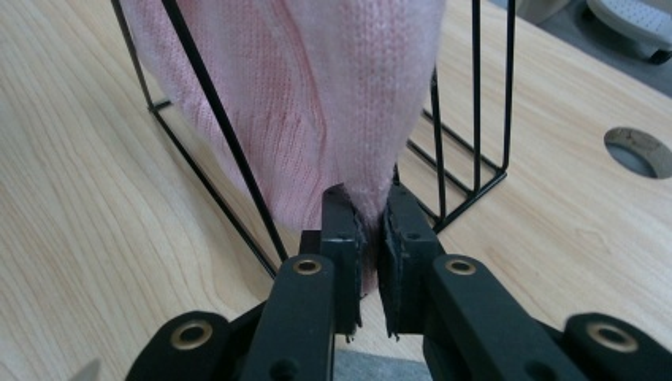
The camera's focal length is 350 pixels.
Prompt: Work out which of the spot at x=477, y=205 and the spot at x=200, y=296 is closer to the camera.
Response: The spot at x=200, y=296

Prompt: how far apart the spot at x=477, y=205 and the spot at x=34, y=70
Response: 13 inches

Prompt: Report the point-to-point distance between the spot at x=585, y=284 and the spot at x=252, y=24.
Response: 8 inches

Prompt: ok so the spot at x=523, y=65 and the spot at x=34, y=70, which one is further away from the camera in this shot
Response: The spot at x=523, y=65

